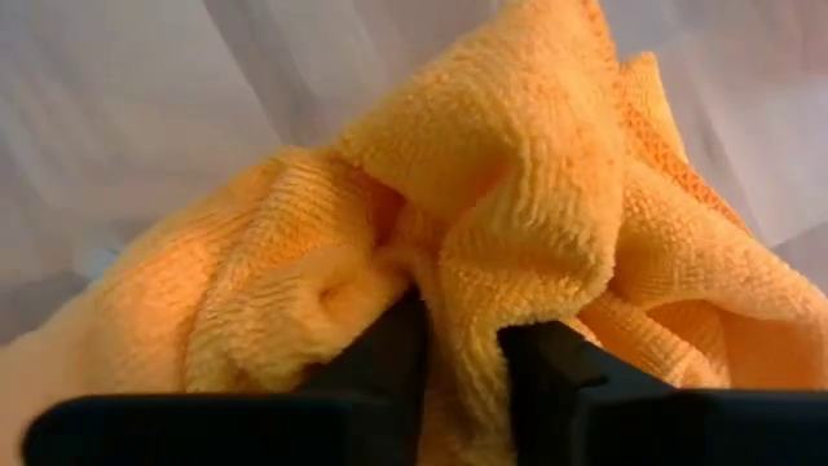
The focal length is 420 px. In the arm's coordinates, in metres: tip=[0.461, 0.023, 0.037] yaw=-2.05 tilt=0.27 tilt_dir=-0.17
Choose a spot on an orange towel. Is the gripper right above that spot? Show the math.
Orange towel: pixel (519, 221)
Spot straight below the gripper: (462, 304)
Offset right in the image ≈ 0.010 m
Offset up in the image ≈ 0.024 m
Image right, in the arm's axes = (cos(yaw), sin(yaw)) = (cos(-2.05), sin(-2.05)) = (-0.461, -0.887)
Image up, in the arm's axes = (-sin(yaw), cos(yaw)) = (0.887, -0.461)
Move = offset right × image right + offset up × image up = 0.010 × (-0.461, -0.887) + 0.024 × (0.887, -0.461) = (0.017, -0.020) m
Goal = tip + move = (0.461, 0.023) + (0.017, -0.020) = (0.478, 0.003) m
Distance to move = √(0.017² + (-0.020)²) = 0.026 m
Lined up (within 0.02 m)? 0.026 ≥ 0.02, so no
